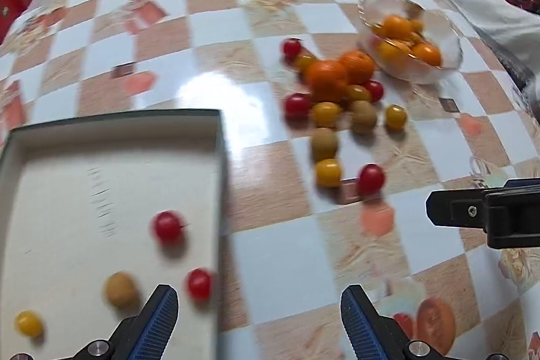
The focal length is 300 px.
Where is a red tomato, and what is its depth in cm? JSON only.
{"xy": [371, 178], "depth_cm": 21.0}
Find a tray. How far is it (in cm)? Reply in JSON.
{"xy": [79, 190], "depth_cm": 21.1}
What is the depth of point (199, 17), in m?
0.285
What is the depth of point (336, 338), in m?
0.190
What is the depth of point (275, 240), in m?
0.210
